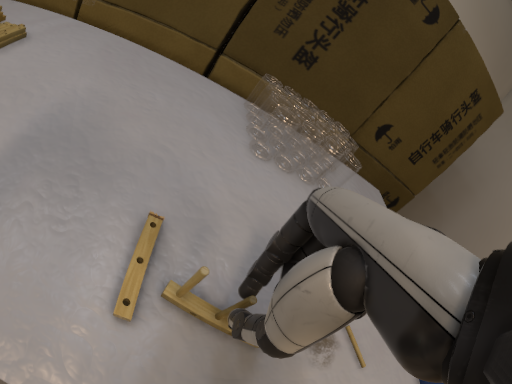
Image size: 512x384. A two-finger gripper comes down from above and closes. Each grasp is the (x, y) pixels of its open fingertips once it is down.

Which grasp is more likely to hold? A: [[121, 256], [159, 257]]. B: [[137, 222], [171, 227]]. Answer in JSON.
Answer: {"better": "A", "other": "off_balance"}

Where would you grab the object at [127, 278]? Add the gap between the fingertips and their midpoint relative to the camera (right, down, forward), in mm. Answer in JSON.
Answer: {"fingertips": [[108, 263], [167, 263]], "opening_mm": 74, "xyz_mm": [-138, 85, 249]}

